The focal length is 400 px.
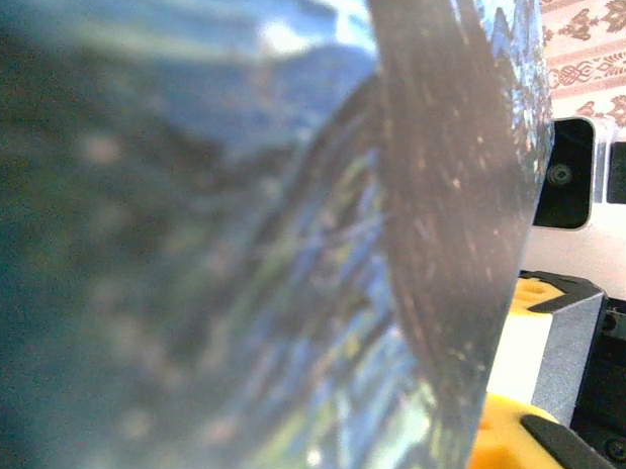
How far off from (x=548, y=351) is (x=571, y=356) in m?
0.016

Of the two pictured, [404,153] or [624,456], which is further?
[624,456]

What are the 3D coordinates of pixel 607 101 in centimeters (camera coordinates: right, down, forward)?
(43.4, -19.6, 56.6)

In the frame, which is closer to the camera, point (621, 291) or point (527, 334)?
point (527, 334)

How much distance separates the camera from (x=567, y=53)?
0.594 metres

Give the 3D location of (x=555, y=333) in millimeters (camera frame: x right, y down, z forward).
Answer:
(63, 26, 100)

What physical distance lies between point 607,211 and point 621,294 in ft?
0.103

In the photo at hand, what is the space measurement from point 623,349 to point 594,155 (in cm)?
6.8

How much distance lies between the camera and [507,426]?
61 millimetres

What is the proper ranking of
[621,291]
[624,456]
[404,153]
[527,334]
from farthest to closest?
[621,291] > [624,456] > [527,334] > [404,153]

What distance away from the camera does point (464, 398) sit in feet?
0.174

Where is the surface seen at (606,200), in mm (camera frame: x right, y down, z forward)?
(107, -12, 141)

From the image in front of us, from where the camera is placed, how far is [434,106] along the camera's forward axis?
48 millimetres

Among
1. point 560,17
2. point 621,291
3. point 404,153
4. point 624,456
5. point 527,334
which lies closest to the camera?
point 404,153

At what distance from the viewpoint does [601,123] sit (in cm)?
13.6

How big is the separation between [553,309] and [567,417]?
0.039 metres

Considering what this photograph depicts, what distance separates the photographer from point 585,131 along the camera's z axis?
0.137 metres

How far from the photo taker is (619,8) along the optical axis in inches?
21.97

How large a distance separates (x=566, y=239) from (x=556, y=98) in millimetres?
565

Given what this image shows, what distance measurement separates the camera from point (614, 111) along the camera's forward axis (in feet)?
1.842

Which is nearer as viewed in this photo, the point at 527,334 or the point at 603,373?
the point at 527,334

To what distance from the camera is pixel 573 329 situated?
0.107 metres

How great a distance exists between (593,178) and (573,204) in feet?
0.036
